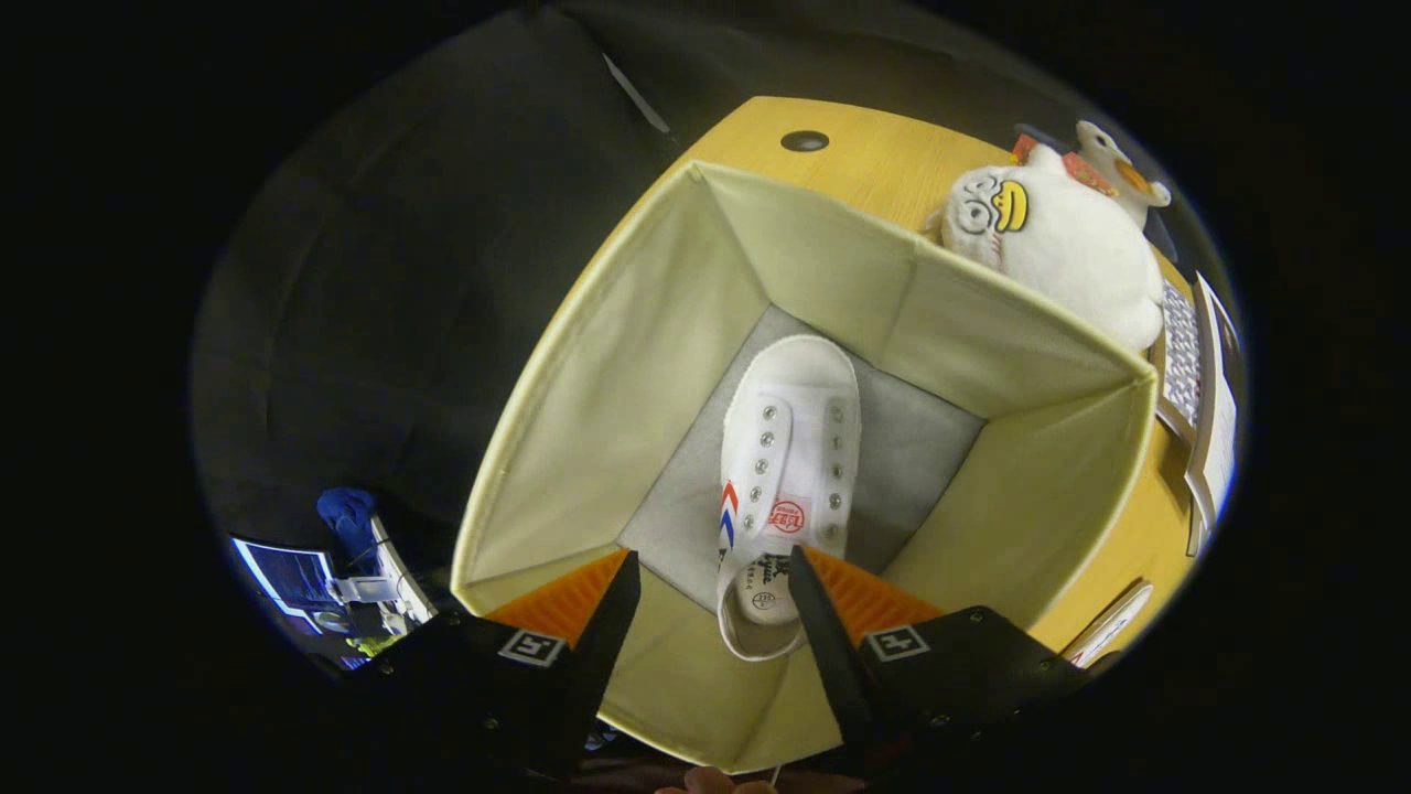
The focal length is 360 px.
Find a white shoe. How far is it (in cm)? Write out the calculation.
Position in the image: (796, 409)
Endpoints: (723, 493), (851, 503)
Apparent size = sqrt((851 - 723)^2 + (503 - 493)^2) = 128 px
Physical size: about 6.6 cm
Depth = focal length * physical size / apparent size = 360 * 6.6 / 128 = 18.6 cm
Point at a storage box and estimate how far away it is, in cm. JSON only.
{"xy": [732, 244], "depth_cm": 17.8}
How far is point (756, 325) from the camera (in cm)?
27.4
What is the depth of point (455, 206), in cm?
40.4
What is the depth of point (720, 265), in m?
0.183
